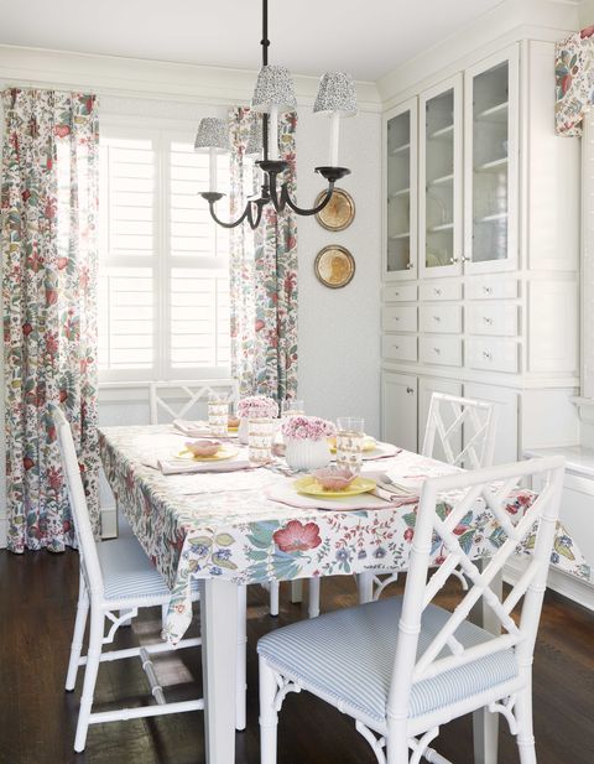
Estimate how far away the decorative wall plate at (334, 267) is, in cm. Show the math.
Edge pixels: (334, 244), (334, 289)
Actual size ≈ 27.1 cm
Apparent size = 289 − 244 = 45 px
Focal length ≈ 810 px
Distance from the camera = focal length × actual size ÷ apparent size = 810 × 27.1 ÷ 45 = 487.8 cm
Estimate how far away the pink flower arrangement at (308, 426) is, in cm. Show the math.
Edge pixels: (281, 426), (335, 429)
Actual size ≈ 16.4 cm
Apparent size = √((335 − 281)² + (429 − 426)²) = 54 px
Distance from the camera = focal length × actual size ÷ apparent size = 810 × 16.4 ÷ 54 = 246.0 cm
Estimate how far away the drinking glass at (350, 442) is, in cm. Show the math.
Edge pixels: (353, 417), (351, 473)
Actual size ≈ 16.6 cm
Apparent size = √((353 − 351)² + (473 − 417)²) = 56 px
Distance from the camera = focal length × actual size ÷ apparent size = 810 × 16.6 ÷ 56 = 240.1 cm
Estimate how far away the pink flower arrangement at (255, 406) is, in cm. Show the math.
Edge pixels: (237, 406), (278, 406)
Actual size ≈ 14.9 cm
Apparent size = 278 − 237 = 41 px
Distance from the camera = focal length × actual size ÷ apparent size = 810 × 14.9 ÷ 41 = 294.4 cm
